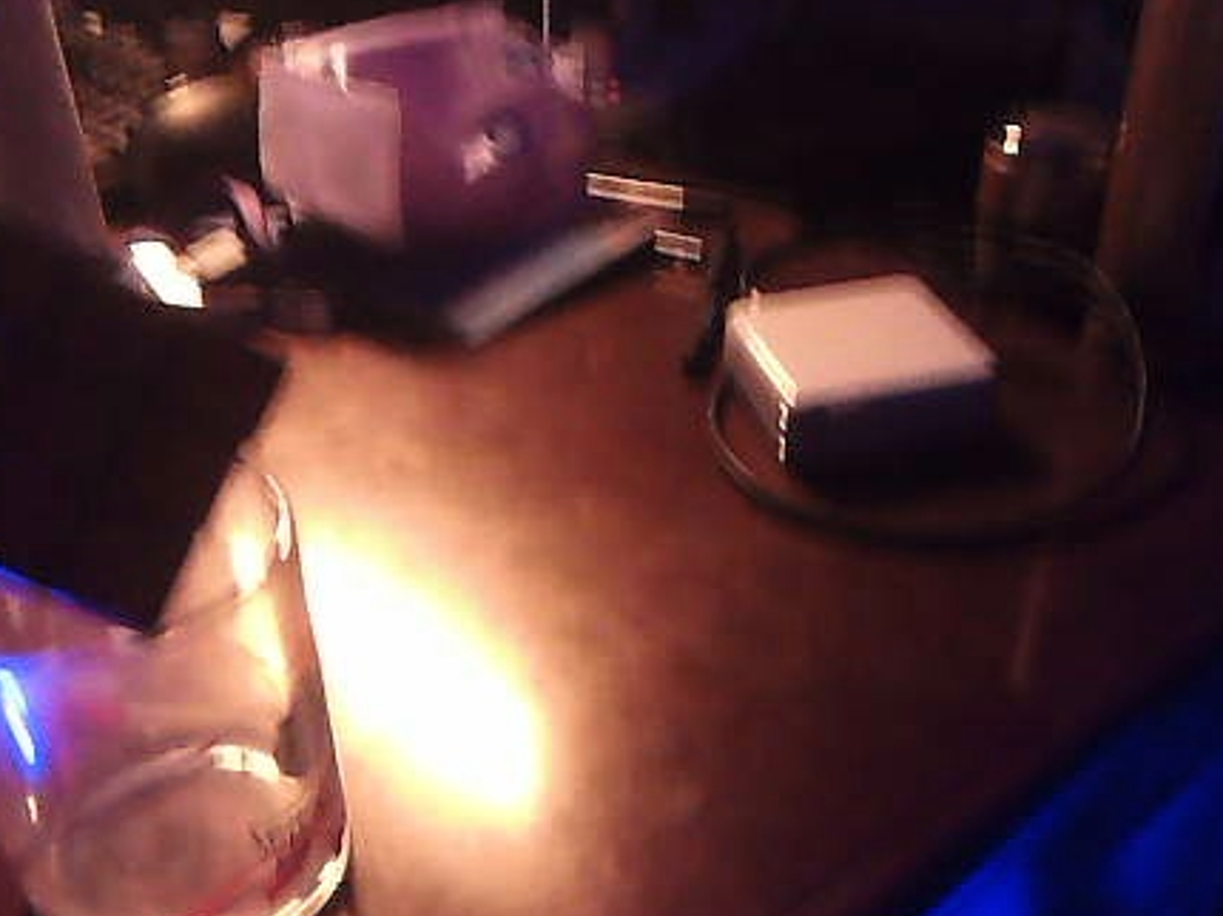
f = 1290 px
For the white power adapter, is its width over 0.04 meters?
Yes.
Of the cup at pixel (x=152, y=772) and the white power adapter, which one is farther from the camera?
I think the white power adapter.
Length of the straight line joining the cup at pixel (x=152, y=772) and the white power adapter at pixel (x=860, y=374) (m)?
About 0.288 meters, straight-line.
